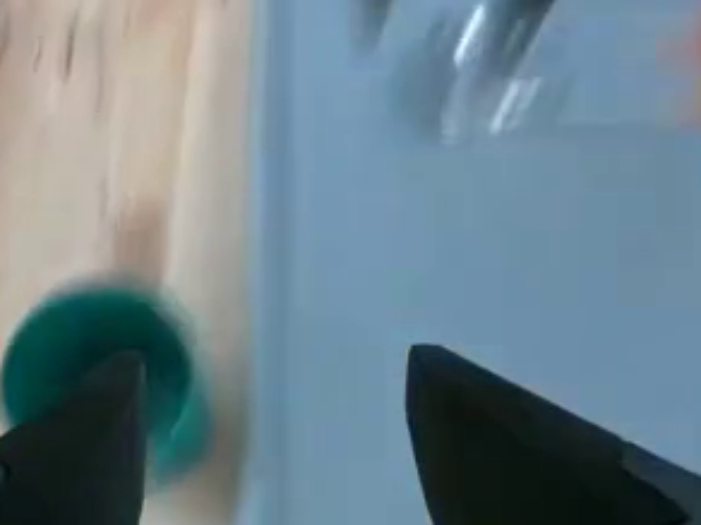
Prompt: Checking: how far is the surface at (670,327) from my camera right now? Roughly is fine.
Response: 16 inches, roughly.

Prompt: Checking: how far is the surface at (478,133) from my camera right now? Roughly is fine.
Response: 18 inches, roughly.

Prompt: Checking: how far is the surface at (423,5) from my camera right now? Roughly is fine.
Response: 19 inches, roughly.

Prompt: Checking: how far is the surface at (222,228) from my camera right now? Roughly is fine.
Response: 17 inches, roughly.

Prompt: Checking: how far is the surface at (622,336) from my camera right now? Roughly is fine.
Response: 16 inches, roughly.

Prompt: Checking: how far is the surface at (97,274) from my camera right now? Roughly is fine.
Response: 16 inches, roughly.

